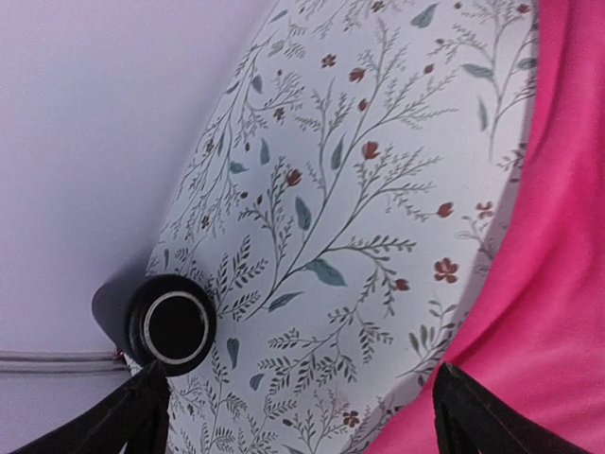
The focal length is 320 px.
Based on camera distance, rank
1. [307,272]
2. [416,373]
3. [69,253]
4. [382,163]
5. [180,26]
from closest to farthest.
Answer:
[416,373]
[382,163]
[307,272]
[180,26]
[69,253]

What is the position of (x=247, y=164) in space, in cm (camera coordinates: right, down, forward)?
(-5.4, -6.0, 32.1)

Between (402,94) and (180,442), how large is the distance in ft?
1.491

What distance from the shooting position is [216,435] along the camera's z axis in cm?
28.8

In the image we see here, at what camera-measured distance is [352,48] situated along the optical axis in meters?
0.262

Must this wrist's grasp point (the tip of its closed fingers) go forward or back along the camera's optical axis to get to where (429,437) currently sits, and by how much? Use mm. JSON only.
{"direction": "forward", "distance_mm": 63}

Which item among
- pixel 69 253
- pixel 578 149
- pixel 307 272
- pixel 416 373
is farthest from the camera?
pixel 69 253

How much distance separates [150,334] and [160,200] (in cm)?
21.9

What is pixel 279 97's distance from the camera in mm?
308

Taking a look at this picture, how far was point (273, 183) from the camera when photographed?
293 millimetres

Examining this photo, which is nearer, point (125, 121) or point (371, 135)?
point (371, 135)

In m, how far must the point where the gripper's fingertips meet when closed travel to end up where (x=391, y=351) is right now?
0.128

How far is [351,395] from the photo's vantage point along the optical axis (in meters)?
0.211

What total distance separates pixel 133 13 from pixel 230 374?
0.392 metres

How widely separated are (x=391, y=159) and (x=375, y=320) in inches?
4.51

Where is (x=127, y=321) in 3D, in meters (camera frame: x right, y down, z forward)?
(-0.149, 0.084, 0.242)

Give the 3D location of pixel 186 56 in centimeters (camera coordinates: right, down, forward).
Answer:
(-13.6, -20.0, 33.6)

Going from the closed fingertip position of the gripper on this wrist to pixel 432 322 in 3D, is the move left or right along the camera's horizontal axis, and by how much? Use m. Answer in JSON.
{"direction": "right", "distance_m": 0.084}

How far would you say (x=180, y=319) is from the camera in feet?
0.890

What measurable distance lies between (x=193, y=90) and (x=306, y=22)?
0.533 ft

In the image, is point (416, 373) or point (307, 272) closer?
point (416, 373)

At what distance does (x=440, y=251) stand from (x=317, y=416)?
15.8 cm

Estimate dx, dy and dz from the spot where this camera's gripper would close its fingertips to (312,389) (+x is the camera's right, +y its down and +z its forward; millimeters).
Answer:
(9, 79, 138)

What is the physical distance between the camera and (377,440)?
17.1 centimetres

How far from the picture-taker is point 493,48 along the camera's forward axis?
0.183m

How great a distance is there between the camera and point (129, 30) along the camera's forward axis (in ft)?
0.904

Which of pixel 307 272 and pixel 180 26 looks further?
pixel 180 26
